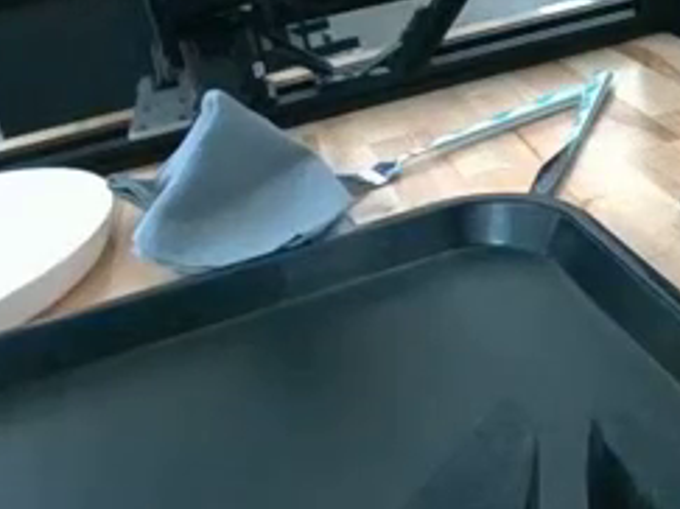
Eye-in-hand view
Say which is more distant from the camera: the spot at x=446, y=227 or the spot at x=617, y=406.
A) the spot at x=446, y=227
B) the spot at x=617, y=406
A

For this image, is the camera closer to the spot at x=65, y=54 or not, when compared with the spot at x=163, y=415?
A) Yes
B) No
B

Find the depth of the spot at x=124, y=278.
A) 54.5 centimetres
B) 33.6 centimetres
A

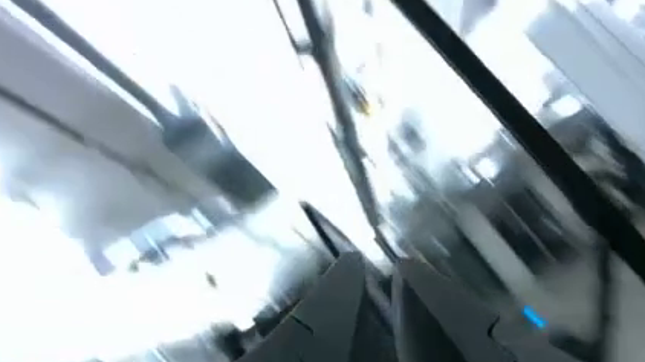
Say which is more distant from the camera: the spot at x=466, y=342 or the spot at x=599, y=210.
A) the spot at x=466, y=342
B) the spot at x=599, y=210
B

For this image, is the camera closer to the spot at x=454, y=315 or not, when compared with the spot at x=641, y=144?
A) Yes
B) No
A

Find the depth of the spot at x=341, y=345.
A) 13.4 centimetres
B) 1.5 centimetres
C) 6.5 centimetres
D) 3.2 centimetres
C

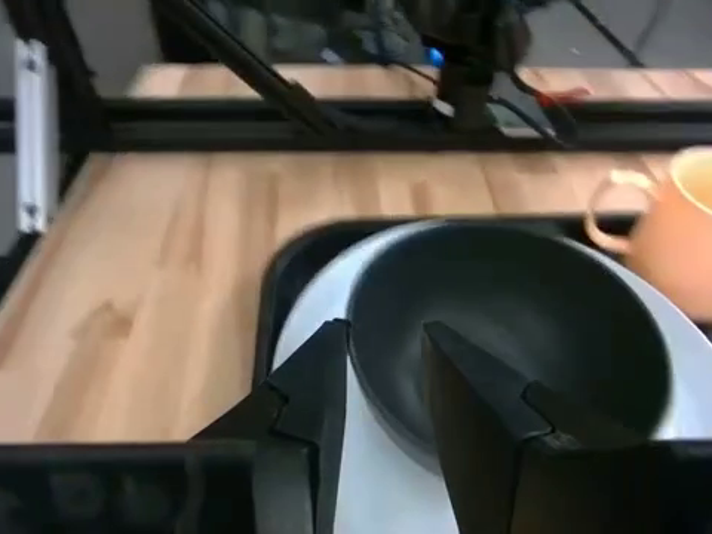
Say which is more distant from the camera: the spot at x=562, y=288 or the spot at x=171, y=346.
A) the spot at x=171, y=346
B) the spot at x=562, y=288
A

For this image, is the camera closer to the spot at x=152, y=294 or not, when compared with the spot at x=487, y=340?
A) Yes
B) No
B

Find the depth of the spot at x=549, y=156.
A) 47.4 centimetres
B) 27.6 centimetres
A

